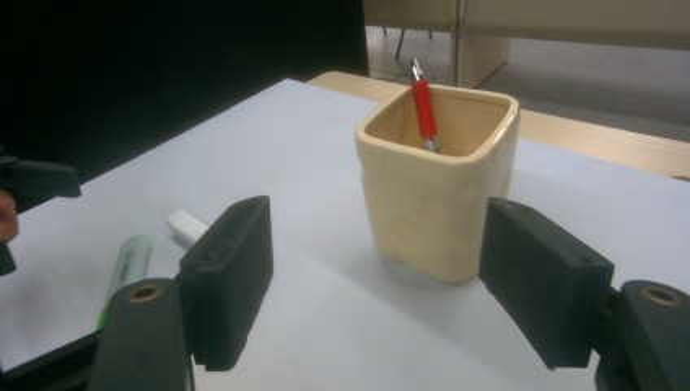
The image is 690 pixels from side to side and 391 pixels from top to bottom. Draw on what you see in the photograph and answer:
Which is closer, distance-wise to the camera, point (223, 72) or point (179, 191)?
point (179, 191)

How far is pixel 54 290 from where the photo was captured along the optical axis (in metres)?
0.31

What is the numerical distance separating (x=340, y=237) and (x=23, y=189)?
238 millimetres

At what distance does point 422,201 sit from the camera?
0.691 ft

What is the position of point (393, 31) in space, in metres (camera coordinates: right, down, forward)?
(0.386, -1.302, 2.808)

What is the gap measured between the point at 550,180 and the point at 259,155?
0.32 metres

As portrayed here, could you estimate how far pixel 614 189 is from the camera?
0.30 metres

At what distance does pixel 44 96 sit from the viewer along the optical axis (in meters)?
0.60

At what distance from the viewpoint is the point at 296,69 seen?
1.09m

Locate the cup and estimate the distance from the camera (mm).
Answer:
(440, 196), 199 mm

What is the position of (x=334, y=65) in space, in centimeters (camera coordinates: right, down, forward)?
(-3.5, -45.5, 124.3)

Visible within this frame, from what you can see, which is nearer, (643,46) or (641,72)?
(643,46)

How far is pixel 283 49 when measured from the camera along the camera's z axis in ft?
3.37

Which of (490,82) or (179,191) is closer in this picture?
(179,191)

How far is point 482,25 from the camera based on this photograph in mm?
1537

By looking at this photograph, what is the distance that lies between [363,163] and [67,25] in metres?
0.66

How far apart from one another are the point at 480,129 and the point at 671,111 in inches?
70.75

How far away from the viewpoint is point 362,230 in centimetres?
31.0
